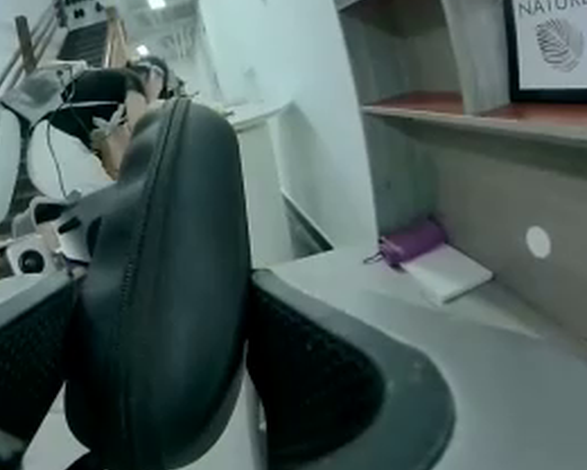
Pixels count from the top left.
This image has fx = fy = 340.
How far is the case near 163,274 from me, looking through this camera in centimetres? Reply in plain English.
The case near 163,274 lies at roughly 9 cm from the camera.

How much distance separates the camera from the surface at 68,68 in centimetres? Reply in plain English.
The distance between the lens and the surface at 68,68 is 30 cm.

